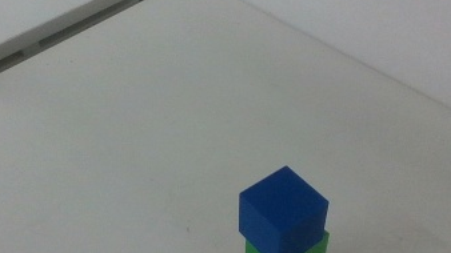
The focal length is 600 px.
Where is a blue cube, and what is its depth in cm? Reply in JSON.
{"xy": [282, 204], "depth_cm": 46.2}
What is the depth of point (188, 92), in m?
0.78
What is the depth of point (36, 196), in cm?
67.6
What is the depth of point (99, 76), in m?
0.81
